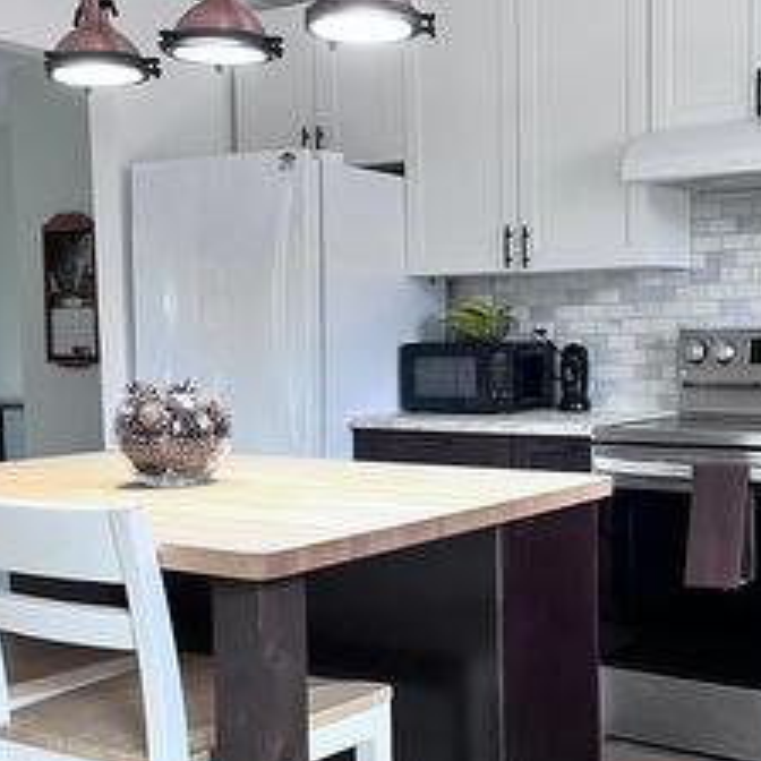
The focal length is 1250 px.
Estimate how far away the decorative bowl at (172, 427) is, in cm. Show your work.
Edge pixels: (114, 431), (231, 431)
True size ≈ 20.0 cm
Apparent size = 231 − 114 = 117 px
Distance = focal length × true size ÷ apparent size = 1250 × 20.0 ÷ 117 = 213.7 cm
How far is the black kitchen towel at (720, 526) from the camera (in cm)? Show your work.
Edge pixels: (720, 461), (719, 591)
True size ≈ 34.3 cm
Apparent size = √((720 − 719)² + (591 − 461)²) = 130 px
Distance = focal length × true size ÷ apparent size = 1250 × 34.3 ÷ 130 = 329.8 cm
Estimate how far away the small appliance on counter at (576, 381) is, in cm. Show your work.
Edge pixels: (575, 342), (575, 412)
True size ≈ 23.8 cm
Apparent size = 412 − 342 = 70 px
Distance = focal length × true size ÷ apparent size = 1250 × 23.8 ÷ 70 = 425.0 cm
